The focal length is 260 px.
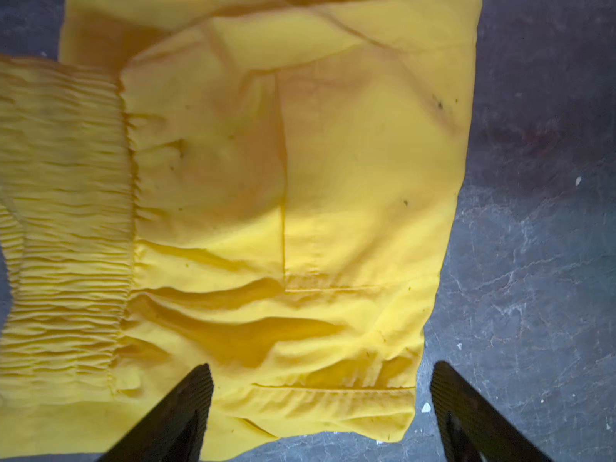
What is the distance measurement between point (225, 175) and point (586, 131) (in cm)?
31.9

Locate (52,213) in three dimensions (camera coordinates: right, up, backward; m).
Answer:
(-0.128, 0.008, -0.137)

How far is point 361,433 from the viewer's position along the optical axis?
18.6 cm

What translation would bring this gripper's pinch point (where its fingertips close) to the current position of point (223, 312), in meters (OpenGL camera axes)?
(-0.058, 0.002, -0.076)

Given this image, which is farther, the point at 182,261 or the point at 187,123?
the point at 182,261

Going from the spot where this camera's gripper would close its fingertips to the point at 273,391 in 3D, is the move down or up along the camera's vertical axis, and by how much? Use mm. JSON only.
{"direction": "down", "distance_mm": 48}

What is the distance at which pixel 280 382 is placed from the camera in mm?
176

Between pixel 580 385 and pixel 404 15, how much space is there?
14.07 inches

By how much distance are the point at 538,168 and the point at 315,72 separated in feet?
0.720

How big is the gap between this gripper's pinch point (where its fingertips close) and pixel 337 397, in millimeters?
108

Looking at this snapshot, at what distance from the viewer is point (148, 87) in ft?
0.438

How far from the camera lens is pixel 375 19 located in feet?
0.489

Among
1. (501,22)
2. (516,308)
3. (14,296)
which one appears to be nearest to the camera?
(14,296)

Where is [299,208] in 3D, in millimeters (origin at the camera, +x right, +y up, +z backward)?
(-5, 14, -169)

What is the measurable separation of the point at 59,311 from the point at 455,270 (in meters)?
0.270

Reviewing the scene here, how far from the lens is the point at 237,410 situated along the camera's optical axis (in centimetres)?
16.9

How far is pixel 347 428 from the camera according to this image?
185 millimetres

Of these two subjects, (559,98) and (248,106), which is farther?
(559,98)

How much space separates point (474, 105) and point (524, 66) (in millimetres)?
59

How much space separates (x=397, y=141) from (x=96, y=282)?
19.2 cm

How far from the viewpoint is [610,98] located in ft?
0.744

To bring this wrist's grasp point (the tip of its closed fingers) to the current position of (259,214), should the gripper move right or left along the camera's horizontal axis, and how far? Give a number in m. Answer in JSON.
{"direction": "left", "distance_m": 0.034}

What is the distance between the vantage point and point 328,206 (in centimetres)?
17.1

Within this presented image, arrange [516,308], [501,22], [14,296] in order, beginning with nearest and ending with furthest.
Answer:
[14,296] < [501,22] < [516,308]

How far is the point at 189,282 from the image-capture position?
0.563 ft

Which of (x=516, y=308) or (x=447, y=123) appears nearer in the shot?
(x=447, y=123)

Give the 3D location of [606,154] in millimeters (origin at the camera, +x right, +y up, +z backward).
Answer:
(284, 68, -231)
